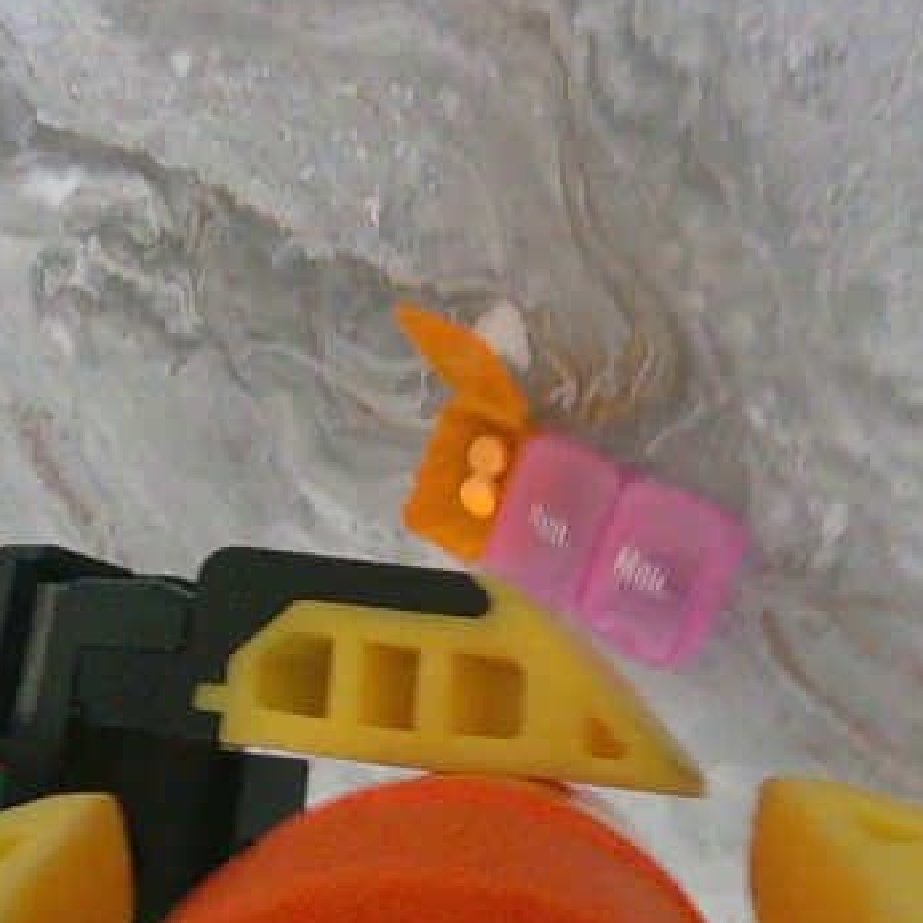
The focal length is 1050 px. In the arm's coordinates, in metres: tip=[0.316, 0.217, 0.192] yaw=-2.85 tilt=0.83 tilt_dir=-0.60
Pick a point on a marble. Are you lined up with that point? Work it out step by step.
Marble: at (838, 121)
Spot straight below the gripper: (625, 774)
Error right in the image: about 0.006 m
Error up in the image: about 0.136 m
Image right, in the arm's axes = (cos(yaw), sin(yaw)) = (cos(-2.85), sin(-2.85)) = (-0.958, -0.287)
Image up, in the arm's axes = (-sin(yaw), cos(yaw)) = (0.287, -0.958)
Move = error right * image right + error up * image up = 0.006 * (-0.958, -0.287) + 0.136 * (0.287, -0.958) = (0.033, -0.132) m
New position = tip + move = (0.316, 0.217) + (0.033, -0.132) = (0.349, 0.085) m
Length of the move = sqrt(0.033^2 + (-0.132)^2) = 0.136 m
Lined up (within 0.02 m)? 0.136 >= 0.02, so no
